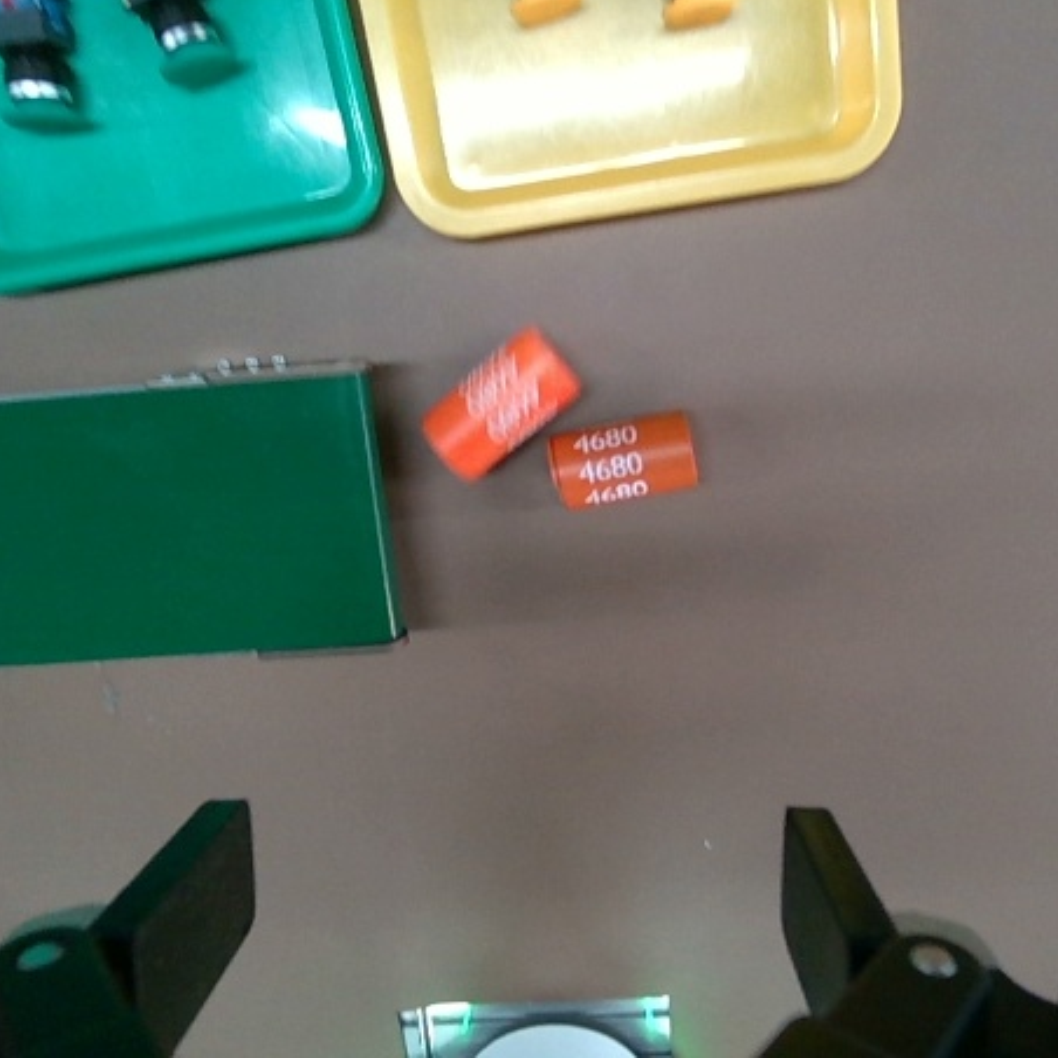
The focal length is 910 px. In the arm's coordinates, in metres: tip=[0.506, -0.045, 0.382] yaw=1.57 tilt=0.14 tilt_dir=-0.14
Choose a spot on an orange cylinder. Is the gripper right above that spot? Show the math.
Orange cylinder: pixel (630, 459)
Spot straight below the gripper: (572, 448)
Gap right in the image ≈ 0.032 m
Gap up in the image ≈ -0.006 m
Image right, in the arm's axes = (cos(yaw), sin(yaw)) = (cos(1.57), sin(1.57)) = (0.001, 1.000)
Image up, in the arm's axes = (-sin(yaw), cos(yaw)) = (-1.000, 0.001)
Move = gap right * image right + gap up * image up = 0.032 * (0.001, 1.000) + (-0.006) * (-1.000, 0.001) = (0.006, 0.032) m
New position = tip + move = (0.506, -0.045) + (0.006, 0.032) = (0.512, -0.013) m
Length of the move = sqrt(0.006^2 + 0.032^2) = 0.033 m
Lined up (within 0.02 m)? 0.033 >= 0.02, so no
